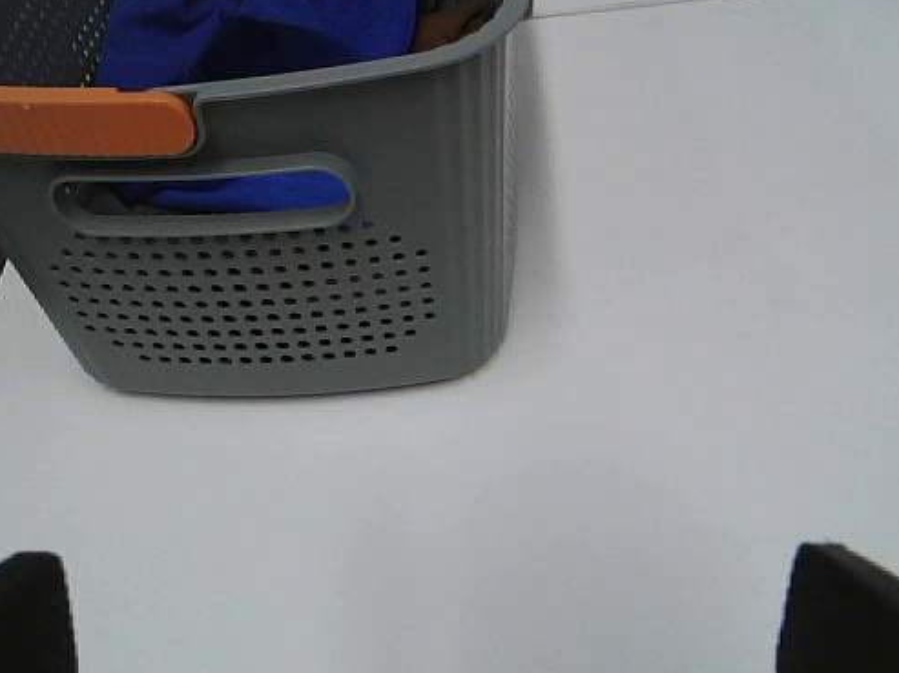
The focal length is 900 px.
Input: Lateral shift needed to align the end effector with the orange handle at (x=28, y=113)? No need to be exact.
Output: Left: 5 inches.
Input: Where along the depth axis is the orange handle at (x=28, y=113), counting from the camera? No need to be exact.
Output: 13 inches.
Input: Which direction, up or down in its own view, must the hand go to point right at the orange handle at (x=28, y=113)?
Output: Up.
